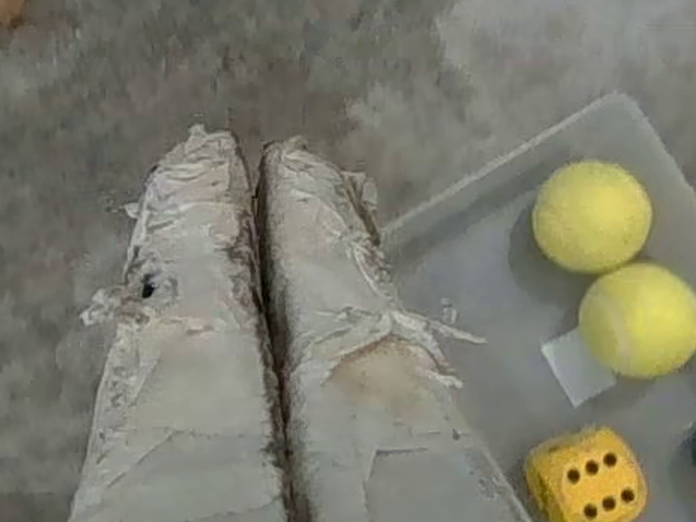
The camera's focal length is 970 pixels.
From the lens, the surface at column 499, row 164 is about 61 centimetres away.
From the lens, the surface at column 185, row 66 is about 63 centimetres away.
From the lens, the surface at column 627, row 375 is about 60 centimetres away.
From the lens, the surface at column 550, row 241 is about 60 centimetres away.
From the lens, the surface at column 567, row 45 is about 66 centimetres away.
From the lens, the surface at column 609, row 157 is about 60 centimetres away.
